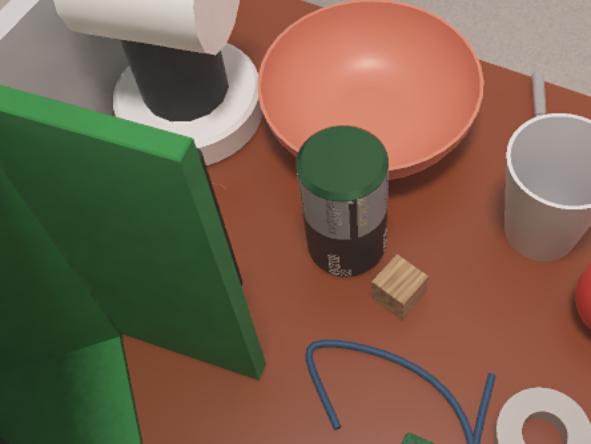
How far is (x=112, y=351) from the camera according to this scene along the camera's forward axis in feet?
1.984

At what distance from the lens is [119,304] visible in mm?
557

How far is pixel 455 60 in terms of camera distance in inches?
27.34

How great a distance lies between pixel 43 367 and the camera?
603 millimetres

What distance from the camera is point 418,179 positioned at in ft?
2.214

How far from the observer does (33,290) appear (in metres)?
0.522

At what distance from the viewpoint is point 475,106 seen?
644 mm

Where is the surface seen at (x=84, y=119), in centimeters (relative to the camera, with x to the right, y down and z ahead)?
(-9.7, -4.7, 36.3)

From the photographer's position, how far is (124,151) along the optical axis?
359 mm

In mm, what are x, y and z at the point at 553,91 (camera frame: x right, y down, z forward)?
(243, -123, 713)

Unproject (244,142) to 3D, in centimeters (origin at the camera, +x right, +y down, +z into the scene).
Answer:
(-4.6, -7.2, 70.2)

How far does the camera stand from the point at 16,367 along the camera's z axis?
0.602 metres
